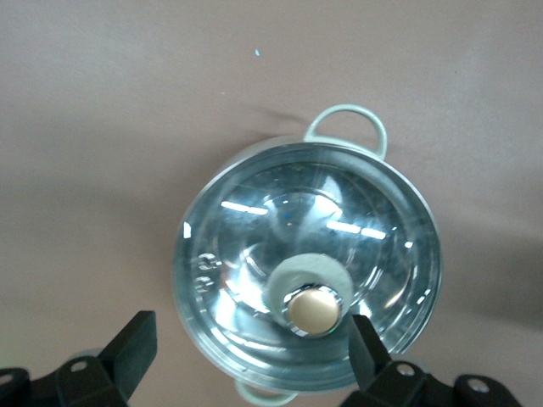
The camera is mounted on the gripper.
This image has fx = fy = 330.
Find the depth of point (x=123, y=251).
~42.5 cm
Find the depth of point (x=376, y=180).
~28.6 cm
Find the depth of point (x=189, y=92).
~38.5 cm
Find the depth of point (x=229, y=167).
~26.5 cm
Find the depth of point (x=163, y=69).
~37.9 cm
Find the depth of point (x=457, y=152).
~40.4 cm
